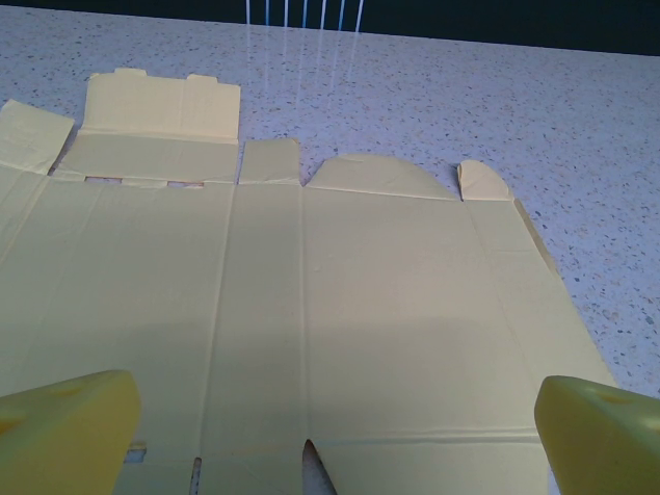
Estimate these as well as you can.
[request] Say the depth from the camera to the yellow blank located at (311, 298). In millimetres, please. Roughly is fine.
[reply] 194 millimetres.
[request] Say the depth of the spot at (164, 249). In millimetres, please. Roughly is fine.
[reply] 202 millimetres.
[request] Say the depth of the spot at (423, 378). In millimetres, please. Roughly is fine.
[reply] 175 millimetres.
